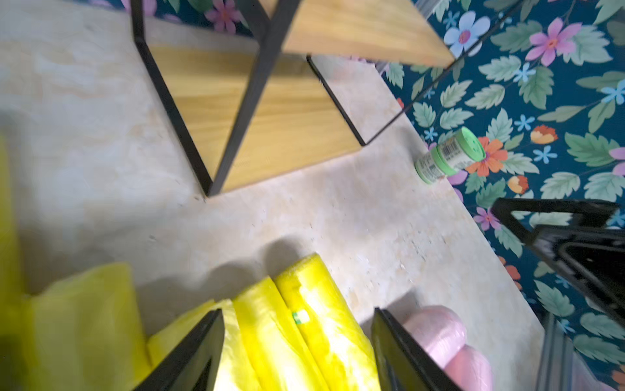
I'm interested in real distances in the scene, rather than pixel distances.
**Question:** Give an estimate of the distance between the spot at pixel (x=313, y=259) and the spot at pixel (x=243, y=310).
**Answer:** The distance is about 2.7 inches.

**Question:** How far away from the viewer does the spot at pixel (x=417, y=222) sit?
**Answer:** Maybe 15.8 inches.

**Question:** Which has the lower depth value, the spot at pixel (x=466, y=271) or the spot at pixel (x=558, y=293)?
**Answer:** The spot at pixel (x=466, y=271), I think.

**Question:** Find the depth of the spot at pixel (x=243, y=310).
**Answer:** Looks like 6.3 inches.

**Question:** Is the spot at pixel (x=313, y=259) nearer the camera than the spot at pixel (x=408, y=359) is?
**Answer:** No.

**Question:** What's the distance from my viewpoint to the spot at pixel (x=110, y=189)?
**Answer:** Roughly 7.6 inches.

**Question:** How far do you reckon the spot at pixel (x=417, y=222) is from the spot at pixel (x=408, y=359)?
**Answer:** They're about 14.9 inches apart.

